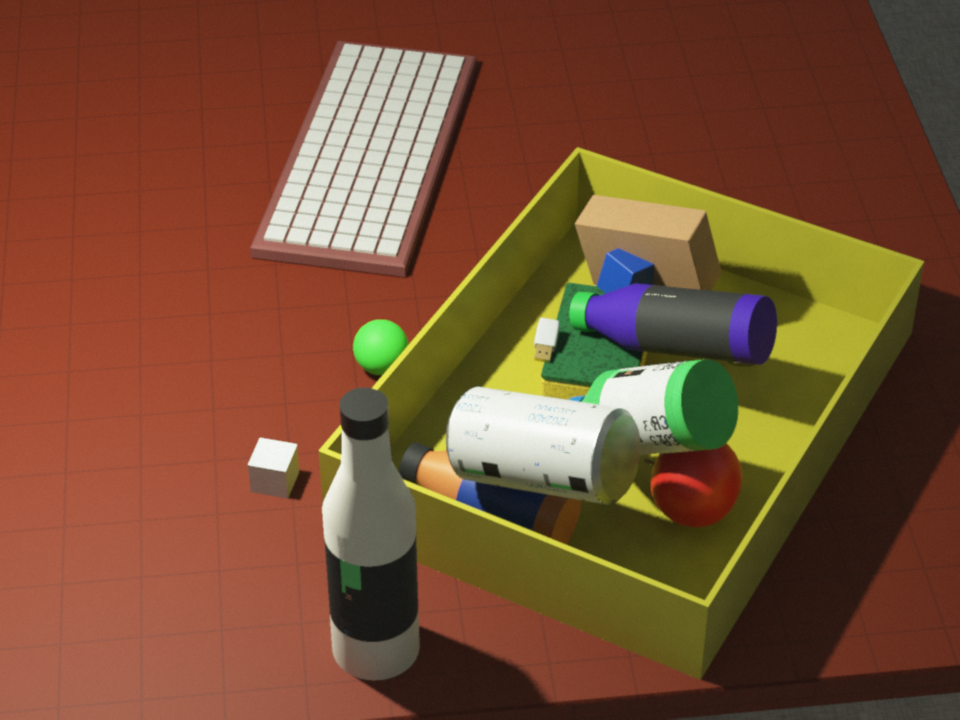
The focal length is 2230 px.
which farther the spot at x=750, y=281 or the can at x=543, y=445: the spot at x=750, y=281
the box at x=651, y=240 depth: 1.70 m
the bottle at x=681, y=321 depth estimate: 1.64 m
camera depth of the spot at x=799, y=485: 1.58 m
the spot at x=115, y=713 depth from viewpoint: 1.49 m
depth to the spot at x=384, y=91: 1.98 m
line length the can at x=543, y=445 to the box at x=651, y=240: 0.27 m
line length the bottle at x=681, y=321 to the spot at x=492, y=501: 0.20 m
